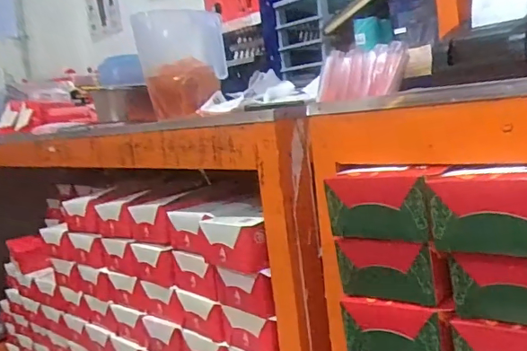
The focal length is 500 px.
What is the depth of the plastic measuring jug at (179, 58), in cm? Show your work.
Endpoints: (177, 9), (177, 118)
Physical size ≈ 18.5 cm
Size in the image = 118 - 9 = 109 px
Distance = focal length · physical size / size in the image = 500 · 18.5 / 109 = 84.9 cm
